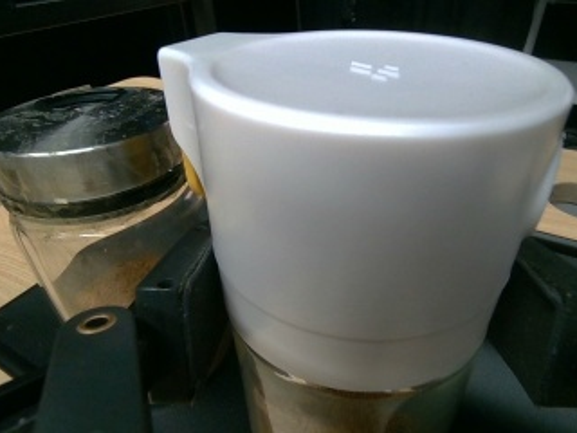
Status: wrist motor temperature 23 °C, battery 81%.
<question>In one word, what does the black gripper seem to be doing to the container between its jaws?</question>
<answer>Grasping</answer>
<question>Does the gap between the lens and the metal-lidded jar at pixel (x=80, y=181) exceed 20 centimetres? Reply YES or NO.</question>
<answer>NO.</answer>
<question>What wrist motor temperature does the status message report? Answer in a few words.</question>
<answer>23 °C</answer>
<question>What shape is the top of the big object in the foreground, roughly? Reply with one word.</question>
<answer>Round</answer>
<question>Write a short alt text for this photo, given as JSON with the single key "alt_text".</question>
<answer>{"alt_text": "A container with a large white lid between black gripper parts, with a metal-lidded glass jar of brown contents to the left"}</answer>
